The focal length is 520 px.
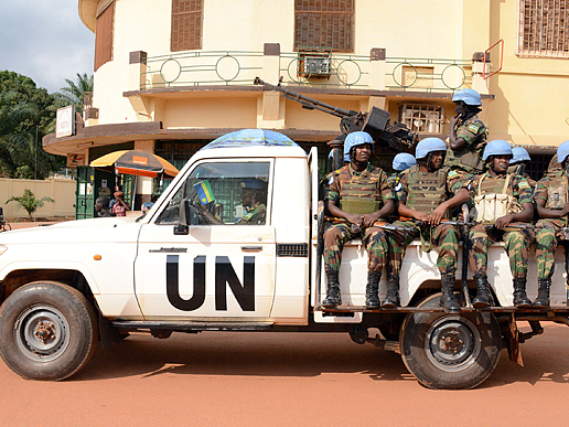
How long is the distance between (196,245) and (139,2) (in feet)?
44.7

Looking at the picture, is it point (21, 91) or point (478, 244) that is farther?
point (21, 91)

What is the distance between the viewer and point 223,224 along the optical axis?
4.55 metres

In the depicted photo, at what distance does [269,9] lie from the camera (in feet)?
47.8

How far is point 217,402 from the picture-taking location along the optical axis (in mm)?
4082

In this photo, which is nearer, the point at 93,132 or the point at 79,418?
the point at 79,418

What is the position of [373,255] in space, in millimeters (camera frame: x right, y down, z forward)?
(735, 347, 4302)

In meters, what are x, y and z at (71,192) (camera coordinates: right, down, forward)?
(-13.50, -1.33, 33.17)

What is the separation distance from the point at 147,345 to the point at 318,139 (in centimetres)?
970

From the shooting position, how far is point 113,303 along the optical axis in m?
4.52

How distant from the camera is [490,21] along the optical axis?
14711mm

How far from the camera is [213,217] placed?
180 inches

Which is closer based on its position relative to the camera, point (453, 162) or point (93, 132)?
point (453, 162)

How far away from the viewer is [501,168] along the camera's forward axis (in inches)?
196

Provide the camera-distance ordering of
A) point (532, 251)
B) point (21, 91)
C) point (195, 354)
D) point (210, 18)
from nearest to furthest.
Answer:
point (532, 251)
point (195, 354)
point (210, 18)
point (21, 91)

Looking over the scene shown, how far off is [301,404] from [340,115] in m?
6.10

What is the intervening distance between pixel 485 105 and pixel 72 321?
12.8m

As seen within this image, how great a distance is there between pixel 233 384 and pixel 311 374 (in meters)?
0.80

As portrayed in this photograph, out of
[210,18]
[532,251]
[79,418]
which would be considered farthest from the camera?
[210,18]

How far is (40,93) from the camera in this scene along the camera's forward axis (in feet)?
140

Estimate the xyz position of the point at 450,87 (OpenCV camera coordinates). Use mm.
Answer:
(4628, -3504, 14456)

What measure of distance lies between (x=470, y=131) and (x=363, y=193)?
179cm

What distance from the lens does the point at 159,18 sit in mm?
15471
